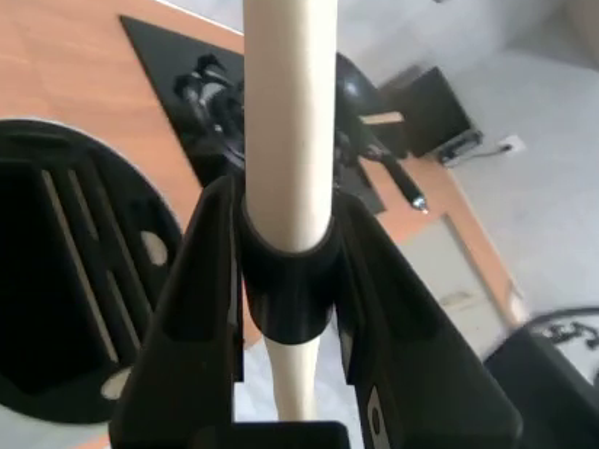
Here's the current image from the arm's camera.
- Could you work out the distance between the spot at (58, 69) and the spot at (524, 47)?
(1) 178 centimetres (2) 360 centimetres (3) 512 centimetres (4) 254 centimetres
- (1) 178 centimetres
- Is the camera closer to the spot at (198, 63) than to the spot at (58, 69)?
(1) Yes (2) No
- (2) No
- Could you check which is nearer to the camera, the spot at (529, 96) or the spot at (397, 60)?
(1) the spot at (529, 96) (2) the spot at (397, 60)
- (2) the spot at (397, 60)
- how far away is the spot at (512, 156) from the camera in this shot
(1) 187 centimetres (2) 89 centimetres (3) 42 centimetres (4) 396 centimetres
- (1) 187 centimetres
